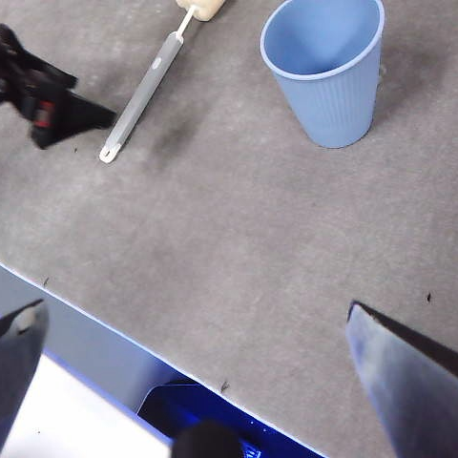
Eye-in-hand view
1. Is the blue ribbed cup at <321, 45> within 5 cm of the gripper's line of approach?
No.
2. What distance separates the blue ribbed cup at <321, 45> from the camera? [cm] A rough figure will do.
34
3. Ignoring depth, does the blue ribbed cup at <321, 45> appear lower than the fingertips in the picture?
No.
